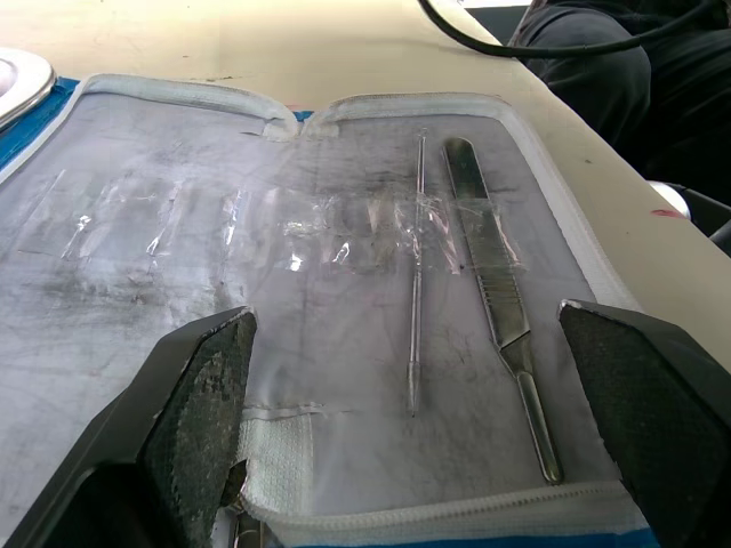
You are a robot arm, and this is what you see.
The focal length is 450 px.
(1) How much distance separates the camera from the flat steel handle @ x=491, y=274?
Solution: Approximately 11.4 cm.
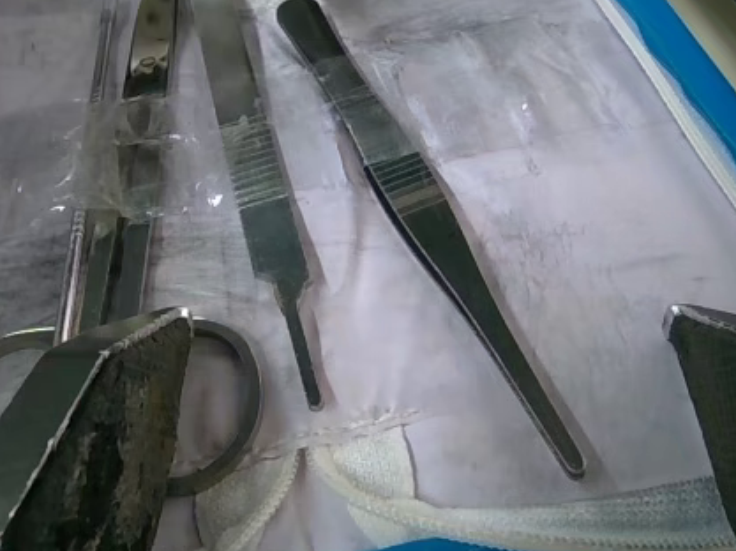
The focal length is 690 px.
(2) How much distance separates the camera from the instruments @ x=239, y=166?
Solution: Approximately 12.6 cm.
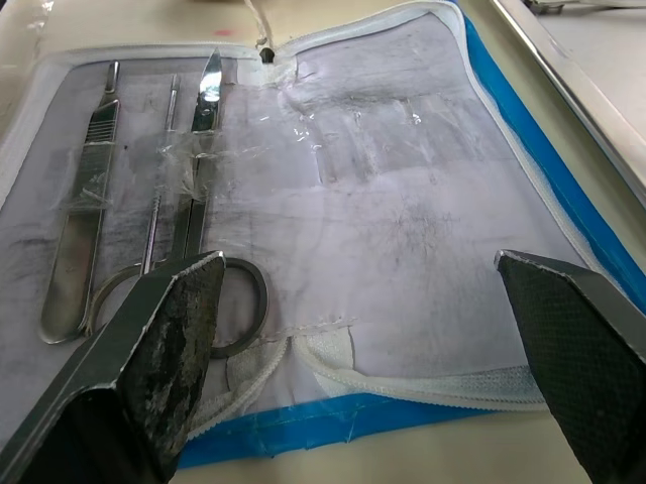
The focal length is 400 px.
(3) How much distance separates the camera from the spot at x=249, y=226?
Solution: Approximately 11.3 cm.
